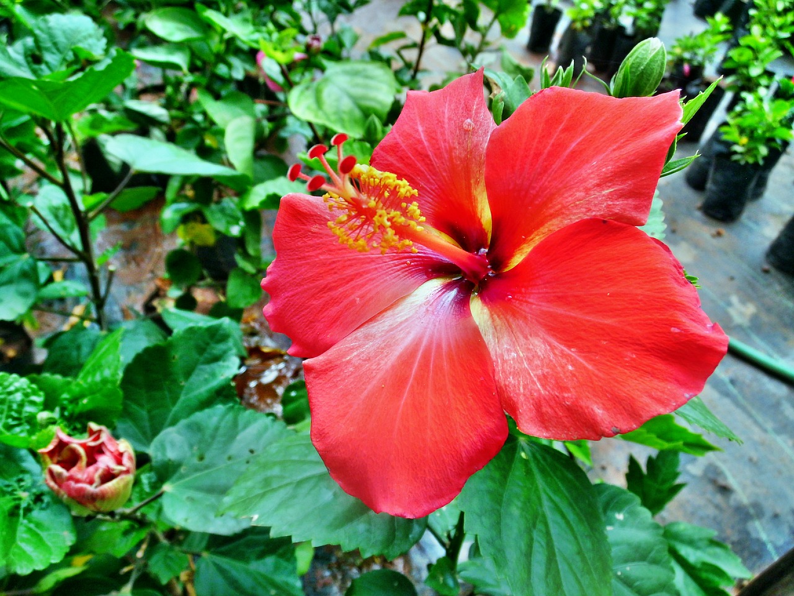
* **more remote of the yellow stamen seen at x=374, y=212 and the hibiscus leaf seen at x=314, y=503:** The hibiscus leaf.
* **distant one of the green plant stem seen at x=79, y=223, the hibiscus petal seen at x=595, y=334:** The green plant stem.
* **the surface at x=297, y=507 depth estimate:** 22 centimeters.
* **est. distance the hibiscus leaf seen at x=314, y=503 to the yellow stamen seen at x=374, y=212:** 10 centimeters.
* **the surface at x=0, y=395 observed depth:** 26 centimeters.
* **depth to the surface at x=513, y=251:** 19 centimeters.
